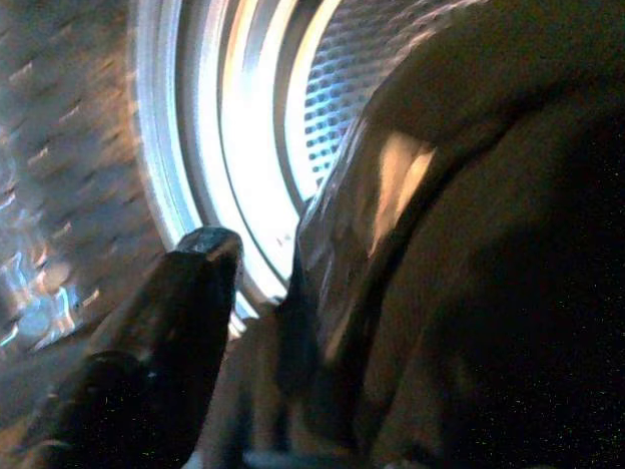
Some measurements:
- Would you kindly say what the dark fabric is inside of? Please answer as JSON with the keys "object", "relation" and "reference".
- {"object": "dark fabric", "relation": "in", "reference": "metal drum"}
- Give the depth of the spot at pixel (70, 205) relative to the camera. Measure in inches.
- 13.4 inches
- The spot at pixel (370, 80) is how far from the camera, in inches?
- 17.1 inches
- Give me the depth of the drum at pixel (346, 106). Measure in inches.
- 17.5 inches
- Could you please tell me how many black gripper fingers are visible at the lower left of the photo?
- One
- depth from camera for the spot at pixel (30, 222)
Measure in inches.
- 12.6 inches
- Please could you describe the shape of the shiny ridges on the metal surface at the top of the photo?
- Curved, like circular arcs
